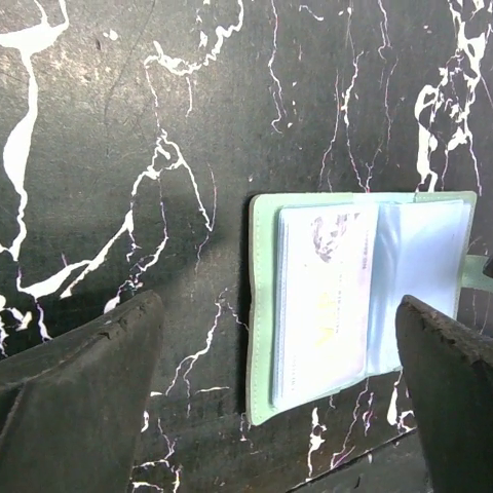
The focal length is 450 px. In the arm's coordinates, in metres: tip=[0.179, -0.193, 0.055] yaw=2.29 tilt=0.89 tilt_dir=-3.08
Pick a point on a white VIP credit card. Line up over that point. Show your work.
White VIP credit card: pixel (327, 231)
Spot straight below the gripper: (216, 276)
Gap right in the image ~ 0.051 m
Gap up in the image ~ 0.015 m
Image right, in the arm's axes = (cos(yaw), sin(yaw)) = (cos(2.29), sin(2.29)) = (-0.659, 0.752)
Image up, in the arm's axes = (-sin(yaw), cos(yaw)) = (-0.752, -0.659)
Move = gap right * image right + gap up * image up = 0.051 * (-0.659, 0.752) + 0.015 * (-0.752, -0.659) = (-0.045, 0.028) m
Target = tip + move = (0.179, -0.193) + (-0.045, 0.028) = (0.134, -0.165) m
Length of the move = sqrt((-0.045)**2 + 0.028**2) = 0.053 m
Lined up before moving (within 0.02 m)? 0.053 >= 0.02, so no
